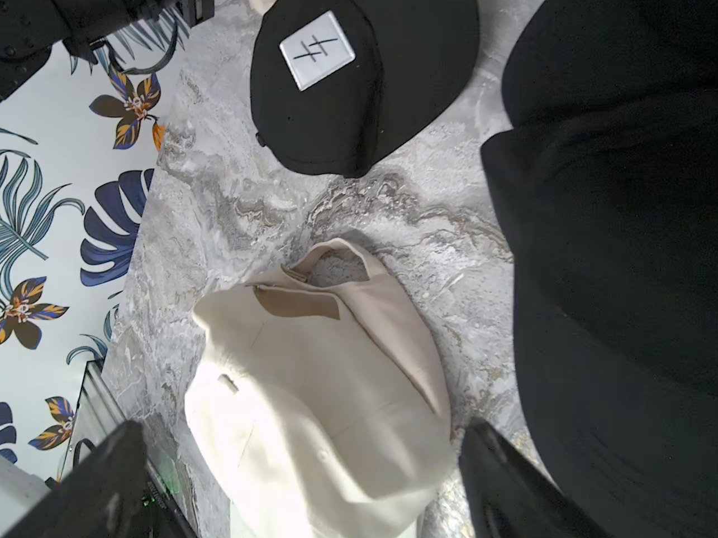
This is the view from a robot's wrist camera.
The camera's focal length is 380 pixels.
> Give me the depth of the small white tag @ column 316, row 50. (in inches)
12.0 in.
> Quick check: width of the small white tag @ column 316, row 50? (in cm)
5.1 cm.
